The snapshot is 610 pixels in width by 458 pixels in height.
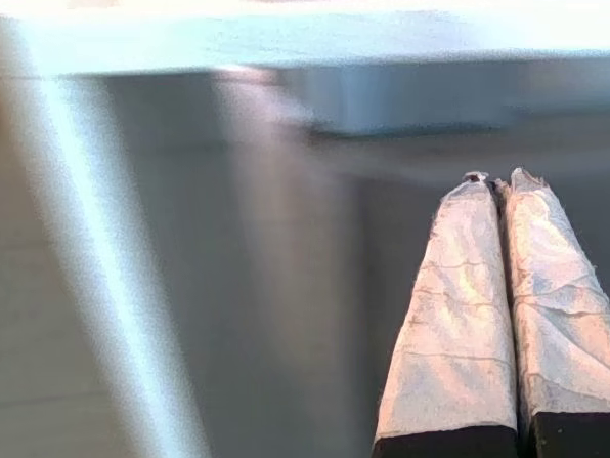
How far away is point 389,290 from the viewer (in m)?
0.421

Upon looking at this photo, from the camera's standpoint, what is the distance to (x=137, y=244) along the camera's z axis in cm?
54.5

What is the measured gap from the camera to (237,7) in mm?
433

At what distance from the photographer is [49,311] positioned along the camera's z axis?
1.682m

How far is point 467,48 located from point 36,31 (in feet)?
0.864

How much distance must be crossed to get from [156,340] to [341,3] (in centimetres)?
31.2

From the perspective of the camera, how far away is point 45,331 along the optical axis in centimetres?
162.1

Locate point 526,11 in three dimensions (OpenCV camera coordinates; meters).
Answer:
(0.146, -0.144, 0.420)

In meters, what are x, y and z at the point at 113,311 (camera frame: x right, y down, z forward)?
(-0.138, 0.062, 0.533)

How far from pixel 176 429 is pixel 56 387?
0.924 m

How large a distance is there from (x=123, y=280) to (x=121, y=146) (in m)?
0.099

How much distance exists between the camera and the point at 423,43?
431 mm

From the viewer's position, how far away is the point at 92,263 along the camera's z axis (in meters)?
0.511

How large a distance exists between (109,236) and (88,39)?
139 millimetres

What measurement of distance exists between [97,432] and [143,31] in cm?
106.5

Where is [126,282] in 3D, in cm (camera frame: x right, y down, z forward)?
(-12.7, 3.9, 52.6)

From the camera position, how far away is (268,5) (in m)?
0.431

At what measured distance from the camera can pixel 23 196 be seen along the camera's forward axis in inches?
87.30
